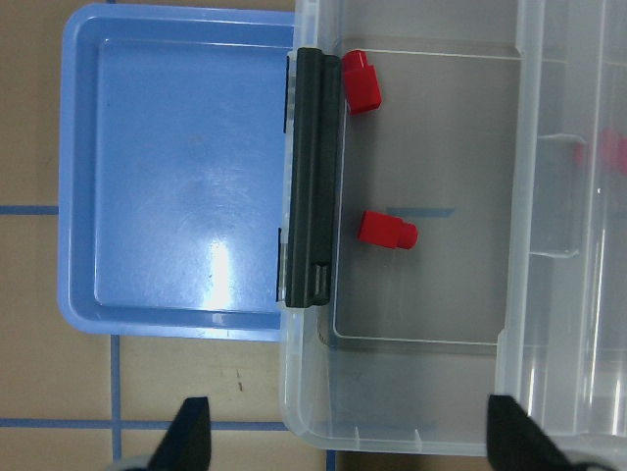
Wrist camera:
real distance the spot at column 302, row 182 to the spot at column 469, row 160:
24.6 cm.
real distance the spot at column 138, row 180 to the spot at column 161, row 61:
12.8 cm.
real distance the spot at column 192, row 150 to the spot at column 184, row 78:
7.7 cm.
